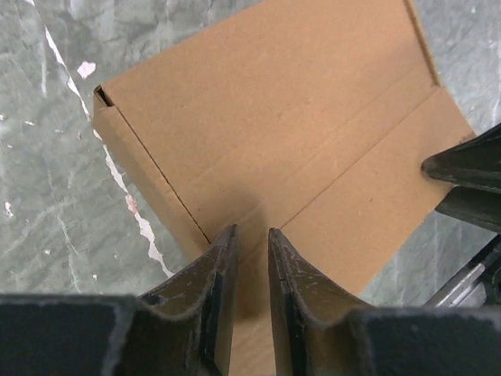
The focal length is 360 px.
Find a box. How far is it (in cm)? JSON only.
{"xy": [294, 118], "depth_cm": 16.6}
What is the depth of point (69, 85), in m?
0.166
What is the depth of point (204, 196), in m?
0.146
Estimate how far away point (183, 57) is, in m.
0.141
